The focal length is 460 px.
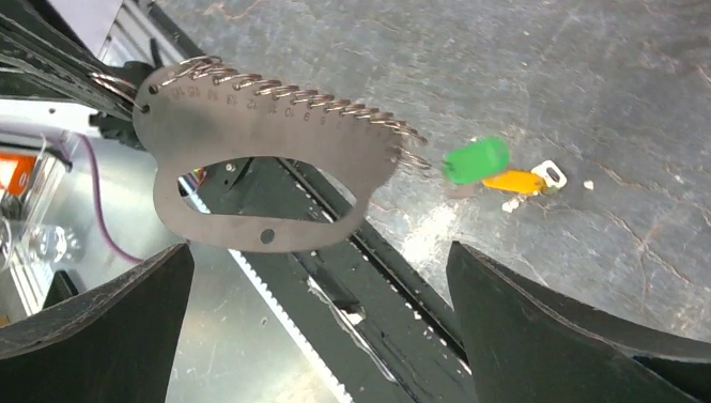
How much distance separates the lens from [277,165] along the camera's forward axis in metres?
0.53

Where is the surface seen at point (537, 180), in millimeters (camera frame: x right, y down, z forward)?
(144, -17, 375)

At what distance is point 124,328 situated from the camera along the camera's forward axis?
0.312 ft

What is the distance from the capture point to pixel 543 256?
0.38 m

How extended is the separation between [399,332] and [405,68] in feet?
0.83

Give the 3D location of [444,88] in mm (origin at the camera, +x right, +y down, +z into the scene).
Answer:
(81, -104, 428)

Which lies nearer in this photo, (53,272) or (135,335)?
(135,335)

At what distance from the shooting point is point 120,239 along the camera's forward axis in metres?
0.68

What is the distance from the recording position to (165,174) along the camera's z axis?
179 millimetres

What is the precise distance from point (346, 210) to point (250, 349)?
0.20 metres

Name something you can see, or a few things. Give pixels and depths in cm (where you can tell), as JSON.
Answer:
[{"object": "green key", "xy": [475, 158]}, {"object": "yellow key", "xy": [514, 182], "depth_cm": 38.0}]

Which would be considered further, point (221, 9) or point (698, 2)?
point (221, 9)

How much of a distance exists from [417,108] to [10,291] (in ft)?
10.26

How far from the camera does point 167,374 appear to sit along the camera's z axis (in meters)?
0.12

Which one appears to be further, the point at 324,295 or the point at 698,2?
the point at 324,295

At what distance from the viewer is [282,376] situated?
50.1cm

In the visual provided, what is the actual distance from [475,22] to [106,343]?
0.41 m

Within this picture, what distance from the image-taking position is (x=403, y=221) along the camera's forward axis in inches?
17.38
